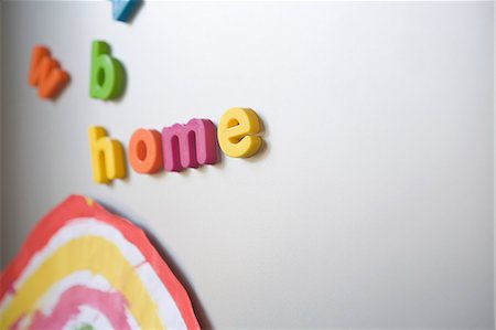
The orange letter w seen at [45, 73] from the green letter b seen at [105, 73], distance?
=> 7.5 centimetres
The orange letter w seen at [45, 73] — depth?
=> 55.8 centimetres
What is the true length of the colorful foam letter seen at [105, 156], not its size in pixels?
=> 3.4 centimetres
